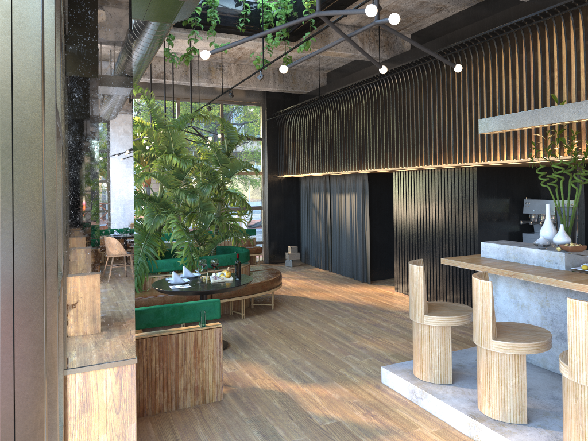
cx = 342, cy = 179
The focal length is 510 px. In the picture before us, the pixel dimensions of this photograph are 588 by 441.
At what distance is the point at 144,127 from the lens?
23.5ft

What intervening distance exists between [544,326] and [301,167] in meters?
7.05

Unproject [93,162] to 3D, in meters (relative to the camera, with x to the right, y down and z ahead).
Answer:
(-1.46, -0.10, 2.99)

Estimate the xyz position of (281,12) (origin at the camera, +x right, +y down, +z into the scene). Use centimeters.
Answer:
(-83, -225, 685)

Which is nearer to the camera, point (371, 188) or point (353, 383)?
point (353, 383)

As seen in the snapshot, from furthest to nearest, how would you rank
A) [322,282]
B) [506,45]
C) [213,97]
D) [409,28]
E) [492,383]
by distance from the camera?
[213,97]
[322,282]
[409,28]
[506,45]
[492,383]

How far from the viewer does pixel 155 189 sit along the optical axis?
11.0 m

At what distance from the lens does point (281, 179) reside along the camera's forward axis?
1206 centimetres

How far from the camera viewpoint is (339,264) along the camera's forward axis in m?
10.4

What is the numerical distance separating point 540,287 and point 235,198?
17.2ft

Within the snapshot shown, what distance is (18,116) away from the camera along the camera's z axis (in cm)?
112

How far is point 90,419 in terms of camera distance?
9.70 ft

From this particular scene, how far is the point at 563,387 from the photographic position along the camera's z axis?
3.12 m

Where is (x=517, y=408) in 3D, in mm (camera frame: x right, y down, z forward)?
(1198, 1568, 3493)

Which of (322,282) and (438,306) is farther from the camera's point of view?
(322,282)

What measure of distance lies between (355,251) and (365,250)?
31 centimetres

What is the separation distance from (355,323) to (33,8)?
6.01 m

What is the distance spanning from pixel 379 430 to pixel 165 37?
4758 mm

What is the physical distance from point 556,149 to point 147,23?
14.6ft

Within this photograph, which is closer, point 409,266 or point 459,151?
point 409,266

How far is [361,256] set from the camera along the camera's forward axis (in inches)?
372

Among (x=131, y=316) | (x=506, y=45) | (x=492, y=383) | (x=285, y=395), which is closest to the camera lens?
(x=131, y=316)

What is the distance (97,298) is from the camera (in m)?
2.99
